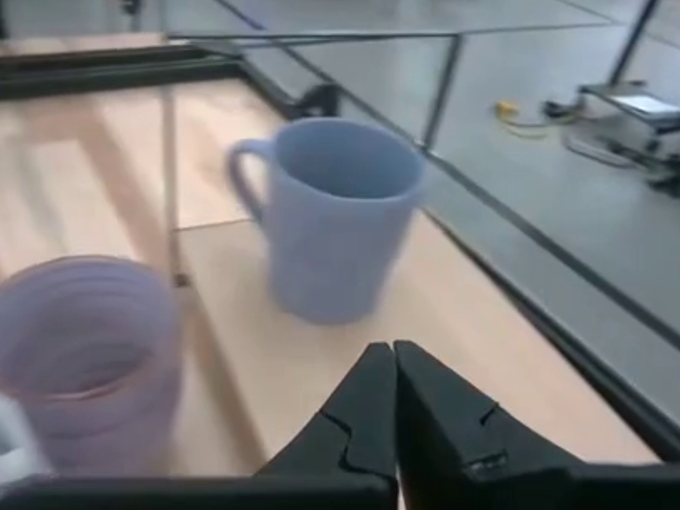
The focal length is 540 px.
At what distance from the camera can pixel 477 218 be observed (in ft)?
7.021

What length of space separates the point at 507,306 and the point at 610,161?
8.875 feet

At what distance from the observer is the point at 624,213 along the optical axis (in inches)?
92.24

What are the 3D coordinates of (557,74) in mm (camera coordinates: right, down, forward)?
(1429, -1187, 3611)

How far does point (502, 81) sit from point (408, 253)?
10.812 feet

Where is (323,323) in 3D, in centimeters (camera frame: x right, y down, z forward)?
(-1.0, 4.1, 32.5)

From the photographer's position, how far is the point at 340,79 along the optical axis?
298.8 centimetres

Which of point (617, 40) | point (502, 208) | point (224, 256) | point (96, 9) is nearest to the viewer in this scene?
point (224, 256)

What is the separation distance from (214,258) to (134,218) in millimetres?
135

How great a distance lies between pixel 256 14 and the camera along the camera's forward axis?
360.2 centimetres

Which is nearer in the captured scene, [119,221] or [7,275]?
[7,275]

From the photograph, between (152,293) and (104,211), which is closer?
(152,293)

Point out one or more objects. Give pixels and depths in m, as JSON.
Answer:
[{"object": "blue mug", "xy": [334, 216], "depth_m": 0.270}, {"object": "shelf", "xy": [296, 358], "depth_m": 0.302}]

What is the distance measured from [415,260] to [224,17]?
350.2cm

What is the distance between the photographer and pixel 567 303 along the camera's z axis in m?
1.811

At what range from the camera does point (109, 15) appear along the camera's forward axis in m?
3.232

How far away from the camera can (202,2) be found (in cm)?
363.3

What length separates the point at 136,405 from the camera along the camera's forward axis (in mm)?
223
